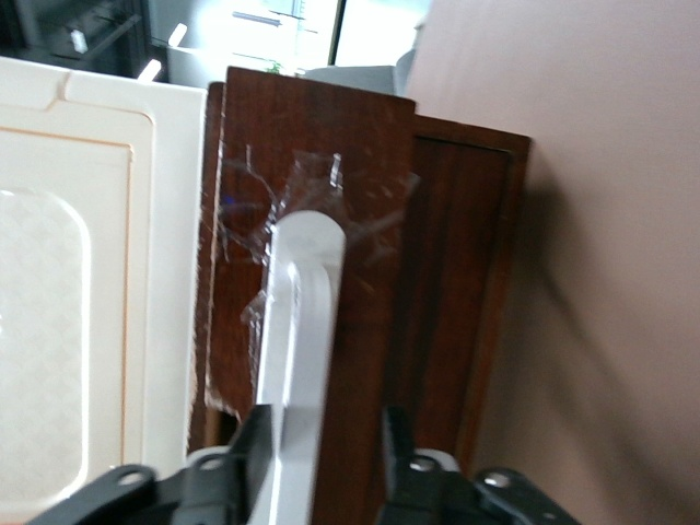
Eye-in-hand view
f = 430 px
Operator: What's the distance from my viewpoint to the dark wood drawer at <362, 273>, in cm?
Robot: 22 centimeters
Operator: The spot at <249, 491> closer than the spot at <345, 383>? True or false?
Robot: true
Operator: Please tell me the depth of the spot at <500, 183> as seen from the camera. [cm]
Robot: 28 centimeters
Operator: Work out how far the spot at <531, 253> is from the camera's viewpoint. [cm]
Robot: 28 centimeters
